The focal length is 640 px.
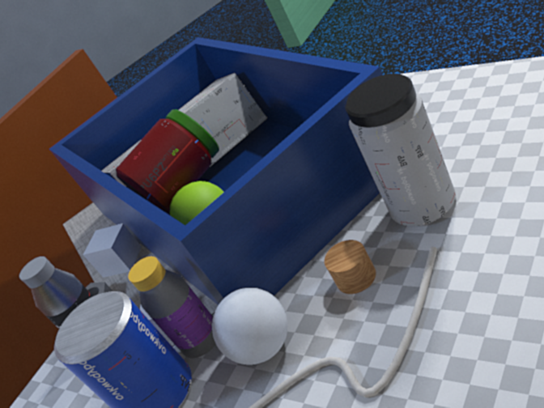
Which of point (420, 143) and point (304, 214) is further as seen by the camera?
point (304, 214)

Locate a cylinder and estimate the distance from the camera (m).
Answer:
(350, 266), 0.569 m

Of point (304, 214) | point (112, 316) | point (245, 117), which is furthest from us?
point (245, 117)

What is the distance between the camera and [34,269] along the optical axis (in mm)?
637

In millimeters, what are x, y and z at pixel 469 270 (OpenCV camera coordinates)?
(171, 58, 546)

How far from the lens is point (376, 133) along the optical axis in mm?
545

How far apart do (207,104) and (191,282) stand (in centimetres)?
24.9

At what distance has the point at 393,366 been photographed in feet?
1.65

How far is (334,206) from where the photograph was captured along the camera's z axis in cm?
64.4

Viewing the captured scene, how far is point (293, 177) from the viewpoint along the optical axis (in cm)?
60.4

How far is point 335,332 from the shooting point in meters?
0.56

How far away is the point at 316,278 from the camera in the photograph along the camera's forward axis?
625 mm

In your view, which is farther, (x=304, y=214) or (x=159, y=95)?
(x=159, y=95)

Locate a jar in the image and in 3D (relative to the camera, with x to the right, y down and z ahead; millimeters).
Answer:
[401,149], at (113, -48, 552)

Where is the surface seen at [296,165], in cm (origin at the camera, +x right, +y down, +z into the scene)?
(2.3, -3.6, 60.2)

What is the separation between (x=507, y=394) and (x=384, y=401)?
9.2 centimetres

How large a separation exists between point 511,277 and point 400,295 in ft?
0.31

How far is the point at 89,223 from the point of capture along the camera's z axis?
912 mm

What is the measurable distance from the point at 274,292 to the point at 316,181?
0.383 ft
